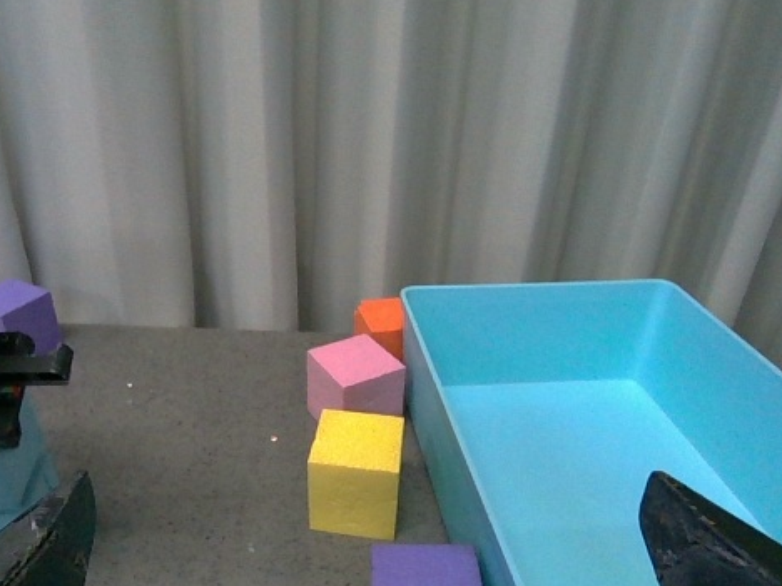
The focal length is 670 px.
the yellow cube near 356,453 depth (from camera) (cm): 44.1
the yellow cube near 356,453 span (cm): 8.4
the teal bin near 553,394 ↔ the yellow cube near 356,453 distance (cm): 25.2
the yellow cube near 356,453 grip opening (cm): 6.0
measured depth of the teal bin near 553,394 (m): 0.601
